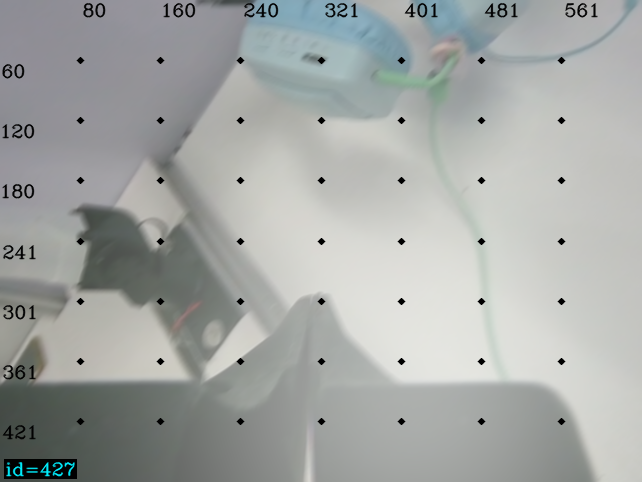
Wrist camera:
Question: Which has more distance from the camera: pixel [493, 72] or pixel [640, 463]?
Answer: That would be pixel [493, 72].

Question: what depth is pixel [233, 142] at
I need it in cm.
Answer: Around 57.6 centimeters.

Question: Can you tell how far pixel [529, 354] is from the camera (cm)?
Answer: Around 28.5 centimeters.

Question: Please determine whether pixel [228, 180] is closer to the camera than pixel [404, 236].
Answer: nope

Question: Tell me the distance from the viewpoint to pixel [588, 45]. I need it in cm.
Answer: Close to 32.3 centimeters.

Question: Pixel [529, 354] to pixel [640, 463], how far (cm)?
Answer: Estimated: 8.0 centimeters.

